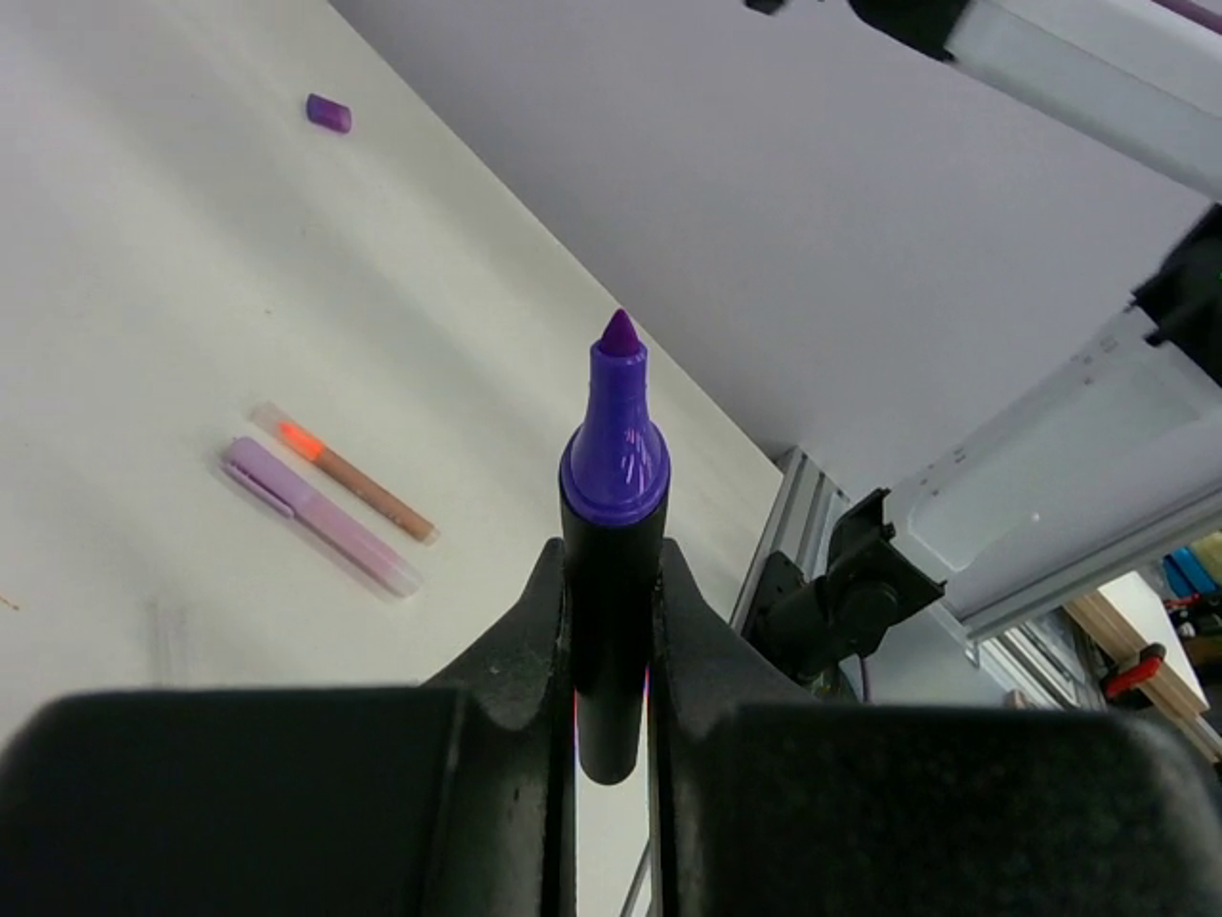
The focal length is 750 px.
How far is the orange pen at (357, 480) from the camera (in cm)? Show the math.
Physical size ≈ 12.2 cm
Opposite edges: (256, 408), (435, 537)
Size in pixels = √((435 − 256)² + (537 − 408)²) = 221 px
Distance = focal length × physical size ÷ size in pixels = 750 × 12.2 ÷ 221 = 41.4 cm
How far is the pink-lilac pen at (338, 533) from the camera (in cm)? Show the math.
Physical size ≈ 11.6 cm
Opposite edges: (230, 448), (411, 591)
Size in pixels = √((411 − 230)² + (591 − 448)²) = 231 px
Distance = focal length × physical size ÷ size in pixels = 750 × 11.6 ÷ 231 = 37.7 cm
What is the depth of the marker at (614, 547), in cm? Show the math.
Physical size ≈ 1.4 cm
Opposite edges: (566, 547), (659, 547)
Size in pixels = 659 − 566 = 93 px
Distance = focal length × physical size ÷ size in pixels = 750 × 1.4 ÷ 93 = 11.3 cm
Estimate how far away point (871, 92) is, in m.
0.667
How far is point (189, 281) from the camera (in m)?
0.430
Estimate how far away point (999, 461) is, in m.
0.443
